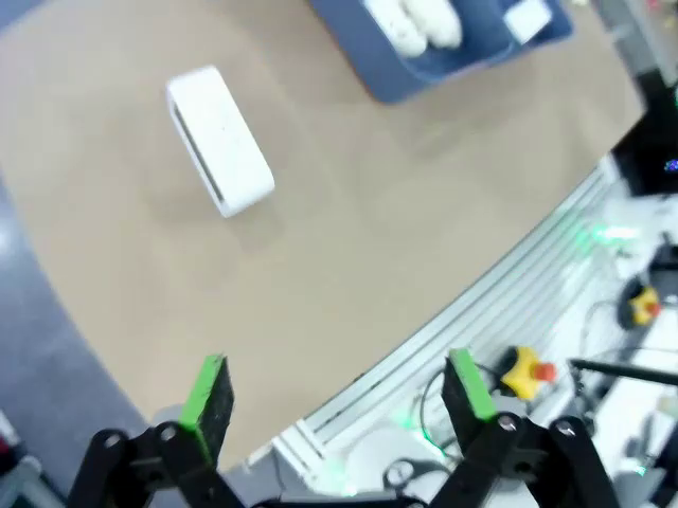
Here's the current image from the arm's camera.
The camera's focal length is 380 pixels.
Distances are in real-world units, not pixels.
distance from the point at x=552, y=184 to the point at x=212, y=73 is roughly 520 millimeters
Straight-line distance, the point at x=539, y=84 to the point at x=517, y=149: 157 millimeters.
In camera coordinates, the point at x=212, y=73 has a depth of 309 millimeters.
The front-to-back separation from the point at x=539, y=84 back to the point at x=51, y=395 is 458 millimeters.
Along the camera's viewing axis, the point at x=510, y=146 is 515 millimeters out.
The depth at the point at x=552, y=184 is 547 millimeters.
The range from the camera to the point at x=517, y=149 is 520 millimeters.
